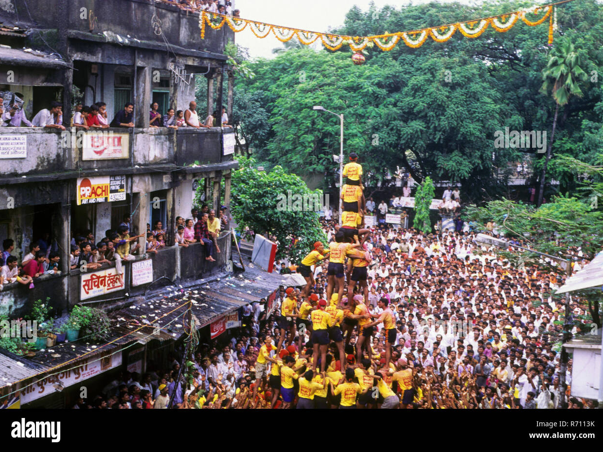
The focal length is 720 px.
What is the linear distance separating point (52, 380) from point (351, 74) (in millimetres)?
29228

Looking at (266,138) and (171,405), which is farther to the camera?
(266,138)

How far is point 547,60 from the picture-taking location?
36943 mm

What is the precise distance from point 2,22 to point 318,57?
2707 centimetres

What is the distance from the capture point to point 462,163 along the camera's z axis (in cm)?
3676

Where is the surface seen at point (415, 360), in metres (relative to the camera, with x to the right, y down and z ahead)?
(2.52, 3.00, 15.97)

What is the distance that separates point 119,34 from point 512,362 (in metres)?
11.2

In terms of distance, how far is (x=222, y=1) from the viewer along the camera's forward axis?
2024 centimetres

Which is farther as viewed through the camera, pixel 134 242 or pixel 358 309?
pixel 134 242

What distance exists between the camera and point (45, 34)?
1477cm

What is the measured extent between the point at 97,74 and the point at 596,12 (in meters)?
29.7

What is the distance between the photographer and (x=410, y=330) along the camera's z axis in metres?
17.8

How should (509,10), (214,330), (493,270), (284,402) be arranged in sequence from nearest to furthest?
(284,402)
(214,330)
(493,270)
(509,10)

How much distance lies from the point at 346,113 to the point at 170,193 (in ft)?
71.4

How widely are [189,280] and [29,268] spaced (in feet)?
17.1

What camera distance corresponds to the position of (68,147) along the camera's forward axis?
14.7 metres

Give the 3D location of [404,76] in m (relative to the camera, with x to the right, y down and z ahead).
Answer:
(5.53, -8.03, 38.46)

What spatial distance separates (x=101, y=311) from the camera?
48.2ft

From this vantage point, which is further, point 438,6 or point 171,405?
point 438,6

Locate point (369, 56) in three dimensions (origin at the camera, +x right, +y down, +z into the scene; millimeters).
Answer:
(3983, -9878, 41898)

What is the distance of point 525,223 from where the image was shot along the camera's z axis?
18754mm

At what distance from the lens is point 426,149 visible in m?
38.5

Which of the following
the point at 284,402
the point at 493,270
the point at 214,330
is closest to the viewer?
the point at 284,402
